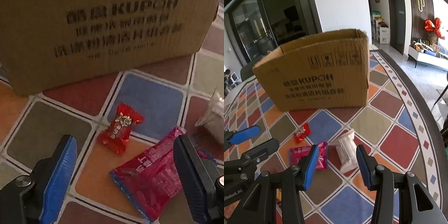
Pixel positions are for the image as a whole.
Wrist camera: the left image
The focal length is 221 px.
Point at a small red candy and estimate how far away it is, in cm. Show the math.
Pixel: (122, 128)
Edge pixels: (108, 148), (133, 108)
Size in pixels = sqrt((133 - 108)^2 + (148 - 108)^2) = 47 px
Physical size ≈ 4.4 cm
Distance = focal length * physical size / size in pixels = 221 * 4.4 / 47 = 20.7 cm
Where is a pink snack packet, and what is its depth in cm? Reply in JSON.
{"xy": [152, 178], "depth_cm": 16.4}
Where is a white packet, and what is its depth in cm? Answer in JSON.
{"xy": [217, 126], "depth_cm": 19.0}
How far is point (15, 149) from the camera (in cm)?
18.4
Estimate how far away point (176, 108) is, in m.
0.226
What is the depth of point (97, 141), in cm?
19.8
